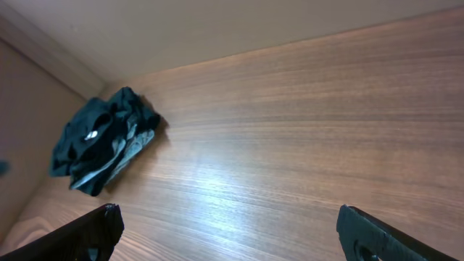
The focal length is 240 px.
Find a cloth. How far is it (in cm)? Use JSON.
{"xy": [109, 131], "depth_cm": 55.5}
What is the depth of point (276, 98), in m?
0.495
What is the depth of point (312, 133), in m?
0.412
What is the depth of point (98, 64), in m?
0.902
